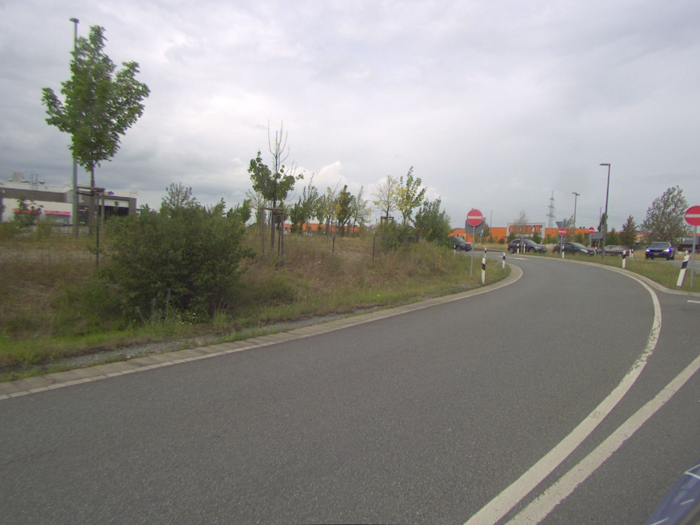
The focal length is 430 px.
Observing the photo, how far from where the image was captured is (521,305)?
38.7 feet

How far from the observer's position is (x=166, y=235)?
30.5 feet

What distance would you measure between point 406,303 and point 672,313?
20.7ft

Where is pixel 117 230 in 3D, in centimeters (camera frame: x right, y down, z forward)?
(-479, -64, 894)

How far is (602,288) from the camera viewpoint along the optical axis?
1511 centimetres

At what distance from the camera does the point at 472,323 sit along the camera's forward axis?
9.05 metres

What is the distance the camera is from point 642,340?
7.29m

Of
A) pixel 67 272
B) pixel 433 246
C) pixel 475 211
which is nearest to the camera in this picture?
pixel 67 272

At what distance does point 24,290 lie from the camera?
8.86m

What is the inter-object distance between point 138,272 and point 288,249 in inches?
283

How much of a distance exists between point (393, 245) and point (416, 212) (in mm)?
16518

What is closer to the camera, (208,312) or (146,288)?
(146,288)

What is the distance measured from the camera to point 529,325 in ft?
28.8

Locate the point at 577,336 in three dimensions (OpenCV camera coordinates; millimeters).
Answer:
(4039, 1258, 7721)

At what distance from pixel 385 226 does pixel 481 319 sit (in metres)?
13.6

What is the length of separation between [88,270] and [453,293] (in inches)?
418

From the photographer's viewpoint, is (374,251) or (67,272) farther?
(374,251)

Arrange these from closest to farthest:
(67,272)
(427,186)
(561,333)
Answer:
(561,333) < (67,272) < (427,186)

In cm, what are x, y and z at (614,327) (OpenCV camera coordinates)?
(519, 124, 853)

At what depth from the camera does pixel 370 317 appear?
9.84 meters

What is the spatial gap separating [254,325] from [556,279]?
15.4 meters

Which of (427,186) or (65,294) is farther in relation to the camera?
(427,186)

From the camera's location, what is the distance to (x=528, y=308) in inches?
436
